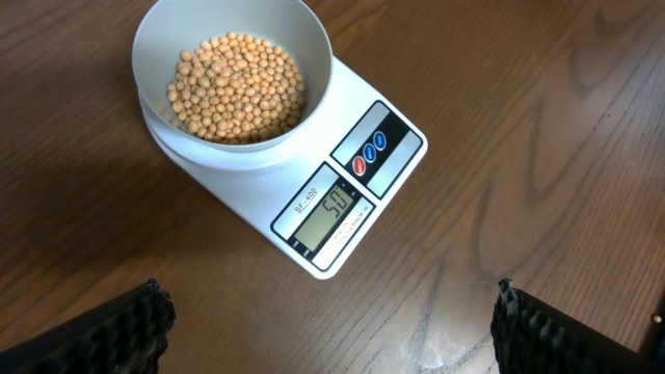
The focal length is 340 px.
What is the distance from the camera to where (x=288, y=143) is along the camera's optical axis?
243 mm

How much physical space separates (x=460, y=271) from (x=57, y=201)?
0.322 m

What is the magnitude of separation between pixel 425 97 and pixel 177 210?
0.793 ft

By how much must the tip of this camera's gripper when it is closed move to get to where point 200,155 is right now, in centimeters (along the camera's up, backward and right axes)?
(5.6, -13.4, -9.1)

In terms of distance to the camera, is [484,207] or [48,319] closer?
[48,319]

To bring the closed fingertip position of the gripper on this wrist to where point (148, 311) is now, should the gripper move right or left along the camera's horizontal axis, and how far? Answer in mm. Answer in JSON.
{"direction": "left", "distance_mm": 47}

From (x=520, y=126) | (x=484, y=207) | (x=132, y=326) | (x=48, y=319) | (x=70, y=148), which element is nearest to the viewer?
(x=132, y=326)

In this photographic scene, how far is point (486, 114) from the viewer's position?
1.085ft

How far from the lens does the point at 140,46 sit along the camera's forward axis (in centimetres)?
19.9

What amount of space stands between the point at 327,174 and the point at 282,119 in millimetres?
55

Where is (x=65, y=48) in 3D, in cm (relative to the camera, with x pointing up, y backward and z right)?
(11.5, -27.5, -22.2)

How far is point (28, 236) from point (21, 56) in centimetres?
14.6

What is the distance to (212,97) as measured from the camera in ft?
0.764

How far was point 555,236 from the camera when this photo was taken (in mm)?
312

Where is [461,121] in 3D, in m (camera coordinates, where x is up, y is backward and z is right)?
(0.064, -0.324, 0.121)

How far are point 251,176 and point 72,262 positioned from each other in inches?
5.59

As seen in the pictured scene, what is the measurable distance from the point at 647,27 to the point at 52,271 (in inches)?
25.43

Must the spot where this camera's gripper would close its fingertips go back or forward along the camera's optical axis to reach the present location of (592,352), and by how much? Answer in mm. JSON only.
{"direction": "back", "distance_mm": 32}

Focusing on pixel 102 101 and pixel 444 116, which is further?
pixel 444 116

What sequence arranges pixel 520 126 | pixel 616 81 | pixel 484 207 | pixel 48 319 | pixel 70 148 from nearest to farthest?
pixel 48 319, pixel 70 148, pixel 484 207, pixel 520 126, pixel 616 81

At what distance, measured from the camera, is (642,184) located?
344 millimetres

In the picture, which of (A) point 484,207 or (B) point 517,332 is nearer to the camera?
(B) point 517,332

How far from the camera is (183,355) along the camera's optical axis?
0.783ft

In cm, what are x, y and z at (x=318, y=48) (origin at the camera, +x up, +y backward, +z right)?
(9.6, -23.3, -1.2)

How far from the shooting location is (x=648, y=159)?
1.159ft

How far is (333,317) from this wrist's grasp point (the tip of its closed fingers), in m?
0.180

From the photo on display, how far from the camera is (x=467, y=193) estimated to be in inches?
12.08
